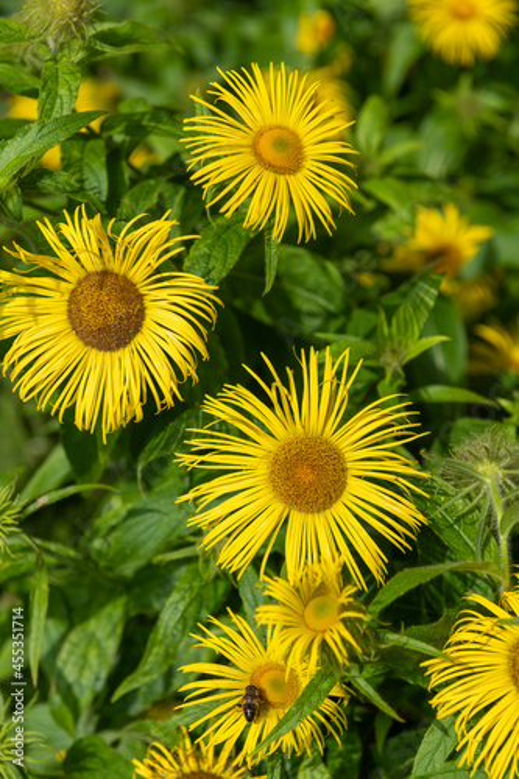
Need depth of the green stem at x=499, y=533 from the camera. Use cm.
Looks like 37.2 centimeters.
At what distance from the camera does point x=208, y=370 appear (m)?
About 0.406 meters from the camera.
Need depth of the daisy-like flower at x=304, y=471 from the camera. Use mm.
I'd say 376 millimeters.
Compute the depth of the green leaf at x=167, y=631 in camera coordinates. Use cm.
41.9 centimeters or so.
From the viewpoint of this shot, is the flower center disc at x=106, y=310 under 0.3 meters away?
no
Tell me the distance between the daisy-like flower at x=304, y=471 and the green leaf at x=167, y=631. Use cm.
I'd say 8.4 centimeters.
